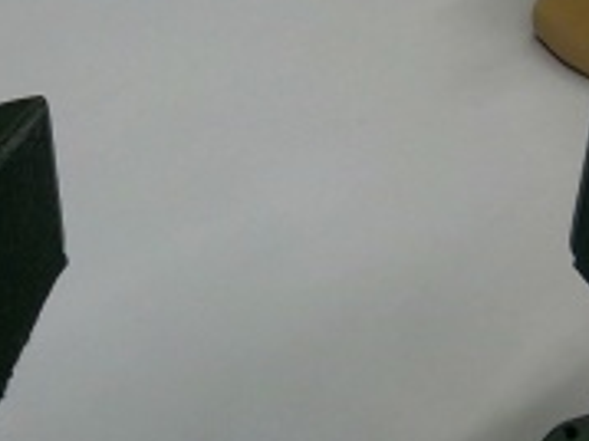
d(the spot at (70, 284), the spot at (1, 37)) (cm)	14.6
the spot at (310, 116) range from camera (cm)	29.9
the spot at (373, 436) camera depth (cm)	21.4
